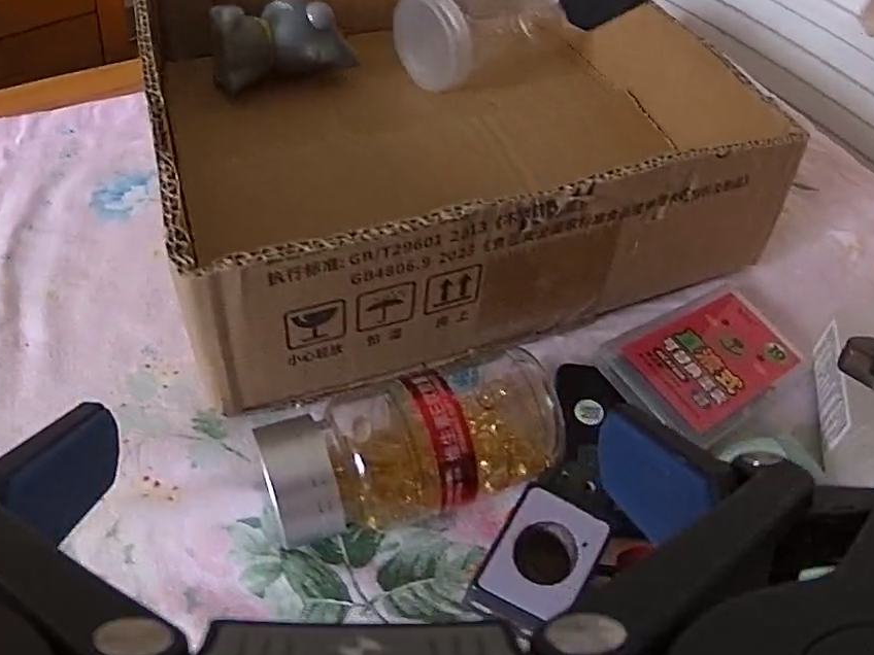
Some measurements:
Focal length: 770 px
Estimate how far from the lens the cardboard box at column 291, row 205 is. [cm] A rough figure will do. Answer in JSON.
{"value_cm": 34}
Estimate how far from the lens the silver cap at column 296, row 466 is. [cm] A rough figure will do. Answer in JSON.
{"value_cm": 21}
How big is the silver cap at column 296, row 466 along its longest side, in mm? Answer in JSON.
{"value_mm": 37}
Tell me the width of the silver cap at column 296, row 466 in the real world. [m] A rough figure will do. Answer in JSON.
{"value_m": 0.02}
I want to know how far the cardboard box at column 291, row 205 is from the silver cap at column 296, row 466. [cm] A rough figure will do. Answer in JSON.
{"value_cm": 15}
